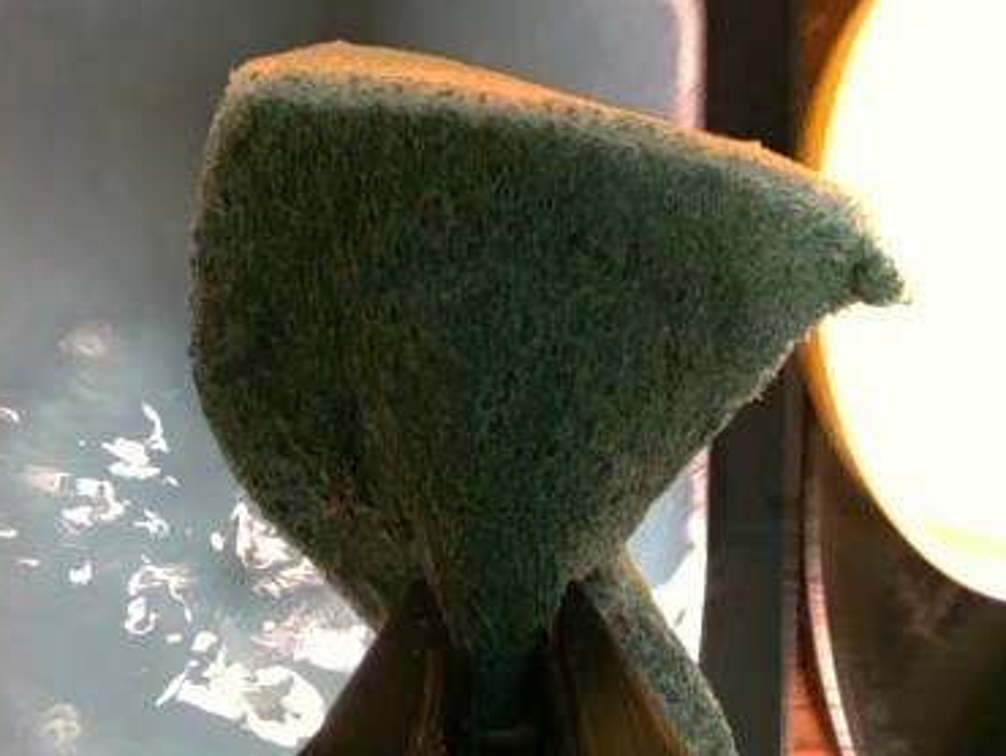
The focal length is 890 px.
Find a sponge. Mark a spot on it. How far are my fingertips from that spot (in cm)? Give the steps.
Where the fingertips would meet: pixel (488, 627), depth ≈ 9.5 cm
Sponge: pixel (523, 273), depth ≈ 8.0 cm
Ahead = object depth - fingertip depth = 8.0 - 9.5 = -1.5 cm
Right of the fingertips ≈ 0.3 cm
Down from the fingertips ≈ -3.7 cm
Total distance = √(ahead² + right² + down²) = √((-1.5)² + 0.3² + (-3.7)²) = 4.0 cm
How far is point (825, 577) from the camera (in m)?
0.223
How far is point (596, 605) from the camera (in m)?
0.088
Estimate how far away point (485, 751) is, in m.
0.082
